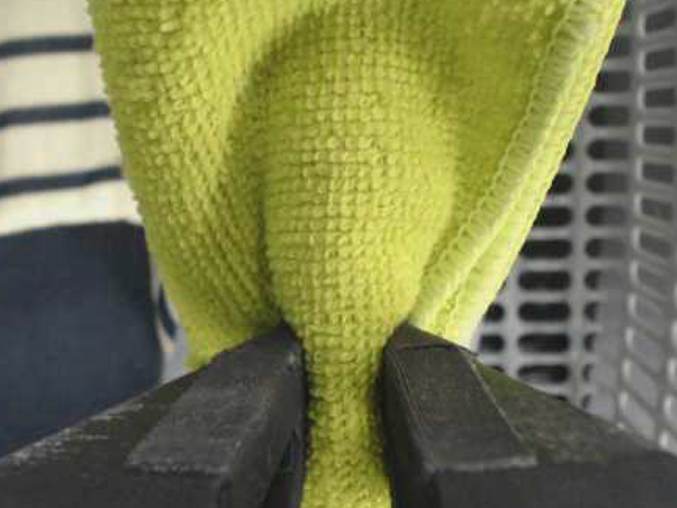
<question>Quick one: the spot at (74, 42) nearer the lens than the yellow cloth at (354, 161)? Return a boolean.</question>
<answer>false</answer>
<question>Quick one: the spot at (629, 74) nearer the lens than the spot at (325, 352)? Return a boolean.</question>
<answer>false</answer>
<question>Quick one: the spot at (13, 304) nearer the lens than the spot at (358, 207)? Return a boolean.</question>
<answer>false</answer>
